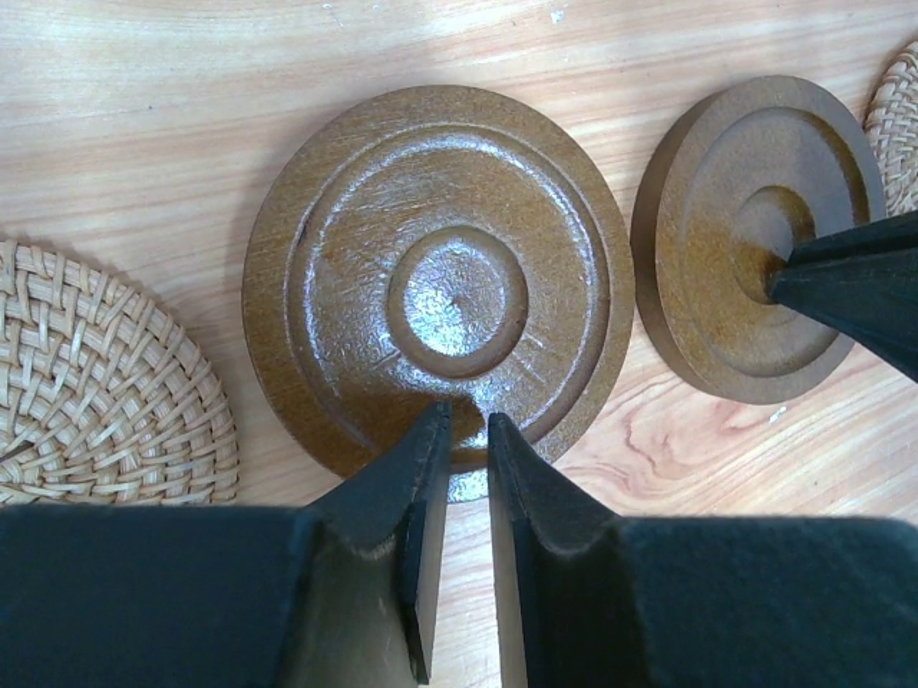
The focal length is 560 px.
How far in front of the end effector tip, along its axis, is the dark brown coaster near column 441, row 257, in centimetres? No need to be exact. In the gripper's forward direction, the gap from the tips to the dark brown coaster near column 441, row 257 measures 3cm.
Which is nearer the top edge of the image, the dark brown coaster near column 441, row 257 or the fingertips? The dark brown coaster near column 441, row 257 is closer to the top edge than the fingertips.
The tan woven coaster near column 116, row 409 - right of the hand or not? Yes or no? No
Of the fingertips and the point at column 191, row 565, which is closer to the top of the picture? The fingertips are nearer the top of the picture than the point at column 191, row 565.
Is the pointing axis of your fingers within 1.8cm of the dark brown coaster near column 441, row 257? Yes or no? No
